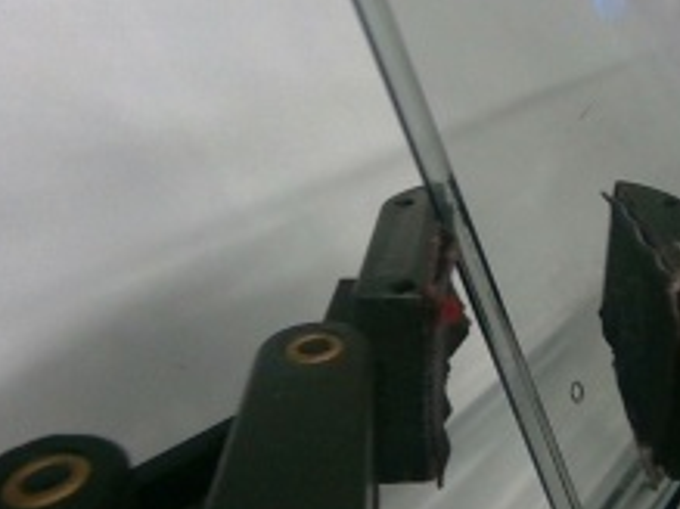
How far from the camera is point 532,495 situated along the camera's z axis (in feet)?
0.47

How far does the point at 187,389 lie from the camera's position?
0.13 meters

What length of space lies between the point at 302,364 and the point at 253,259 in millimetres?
77

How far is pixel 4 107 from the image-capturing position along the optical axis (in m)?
0.14

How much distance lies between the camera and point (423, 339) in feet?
0.25

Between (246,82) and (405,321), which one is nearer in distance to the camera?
(405,321)

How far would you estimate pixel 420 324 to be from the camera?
0.07 m

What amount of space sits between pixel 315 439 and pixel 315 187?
4.17 inches

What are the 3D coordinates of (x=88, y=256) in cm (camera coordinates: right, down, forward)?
(-4.5, 0.0, 13.3)

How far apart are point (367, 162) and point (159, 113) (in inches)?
1.92

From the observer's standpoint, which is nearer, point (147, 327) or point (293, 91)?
point (147, 327)

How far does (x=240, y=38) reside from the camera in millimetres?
173

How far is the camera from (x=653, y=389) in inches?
3.02

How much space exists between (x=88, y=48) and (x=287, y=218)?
56 millimetres

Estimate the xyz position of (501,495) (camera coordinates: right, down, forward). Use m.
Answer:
(0.034, 0.051, 0.140)

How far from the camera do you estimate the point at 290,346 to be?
0.07 m

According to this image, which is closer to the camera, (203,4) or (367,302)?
(367,302)

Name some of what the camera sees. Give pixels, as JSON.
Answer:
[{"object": "clear plastic hinged lid", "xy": [613, 82]}]
